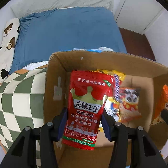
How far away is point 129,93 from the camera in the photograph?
18.2 cm

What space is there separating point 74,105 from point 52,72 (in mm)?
69

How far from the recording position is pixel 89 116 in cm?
10.2

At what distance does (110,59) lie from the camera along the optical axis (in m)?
0.14

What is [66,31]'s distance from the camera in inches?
24.87

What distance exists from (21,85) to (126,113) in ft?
1.06

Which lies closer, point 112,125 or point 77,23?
point 112,125

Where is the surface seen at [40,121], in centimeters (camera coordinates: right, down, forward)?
(-12.1, 10.3, 18.0)

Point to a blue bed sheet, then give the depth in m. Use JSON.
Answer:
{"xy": [69, 32], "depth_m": 0.631}

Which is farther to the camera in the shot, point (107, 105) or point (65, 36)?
point (65, 36)

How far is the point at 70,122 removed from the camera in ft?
0.35

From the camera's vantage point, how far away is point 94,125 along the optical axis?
0.333 feet

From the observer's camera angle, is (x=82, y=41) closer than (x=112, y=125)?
No

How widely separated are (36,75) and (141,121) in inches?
14.89

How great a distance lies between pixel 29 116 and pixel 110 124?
0.22 metres

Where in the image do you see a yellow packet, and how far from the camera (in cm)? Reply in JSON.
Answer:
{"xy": [120, 75], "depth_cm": 18.5}

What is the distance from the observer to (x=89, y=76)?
0.10 m

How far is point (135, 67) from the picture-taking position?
0.15 metres

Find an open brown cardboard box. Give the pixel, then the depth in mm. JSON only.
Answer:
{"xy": [121, 62], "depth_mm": 142}

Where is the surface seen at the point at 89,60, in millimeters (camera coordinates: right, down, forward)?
(11, -44, 144)
